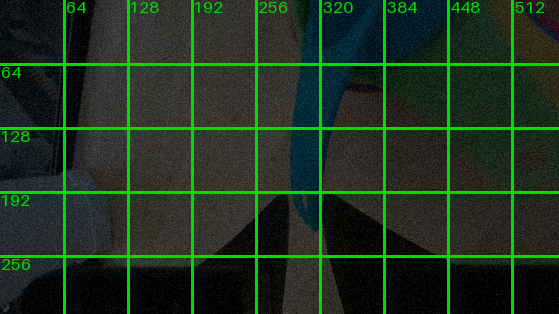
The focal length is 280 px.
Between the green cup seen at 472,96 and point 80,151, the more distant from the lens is point 80,151.
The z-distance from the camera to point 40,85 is 2.436m.
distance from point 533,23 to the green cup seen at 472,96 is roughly 0.041m
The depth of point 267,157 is 0.231m.
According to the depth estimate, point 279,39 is 0.210m from the camera.
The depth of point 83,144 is 0.393m.
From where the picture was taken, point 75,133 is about 0.398m away.
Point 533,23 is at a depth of 0.135m.
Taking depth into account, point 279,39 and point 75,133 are 0.351m apart.
